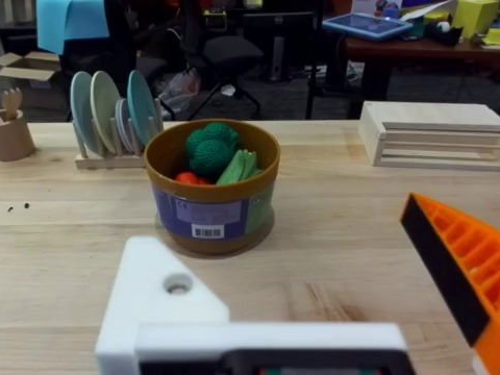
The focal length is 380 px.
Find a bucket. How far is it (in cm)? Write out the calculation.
Position in the image: (216, 217)
Edge pixels: (152, 186), (273, 186)
Size in pixels = 273 − 152 = 121 px
Physical size ≈ 11.8 cm
Depth = focal length × physical size / size in pixels = 380 × 11.8 / 121 = 37.1 cm
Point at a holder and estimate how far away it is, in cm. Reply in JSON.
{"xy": [7, 135], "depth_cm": 54.4}
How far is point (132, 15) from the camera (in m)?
3.031
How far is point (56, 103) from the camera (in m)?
2.750
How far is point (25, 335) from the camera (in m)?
0.328
